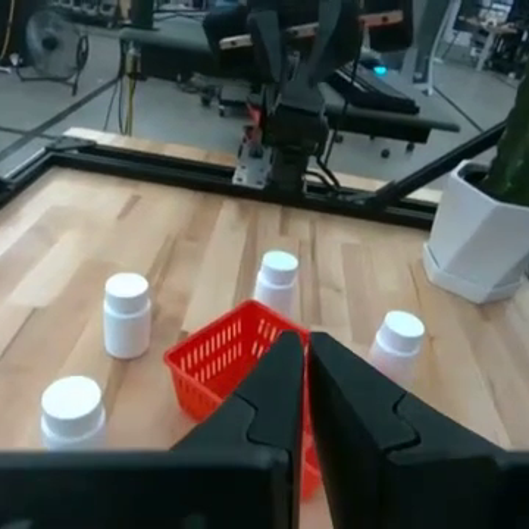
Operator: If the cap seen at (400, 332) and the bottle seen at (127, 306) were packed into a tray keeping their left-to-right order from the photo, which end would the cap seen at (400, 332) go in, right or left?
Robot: Right
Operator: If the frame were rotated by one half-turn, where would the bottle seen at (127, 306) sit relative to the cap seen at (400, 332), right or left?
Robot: Right
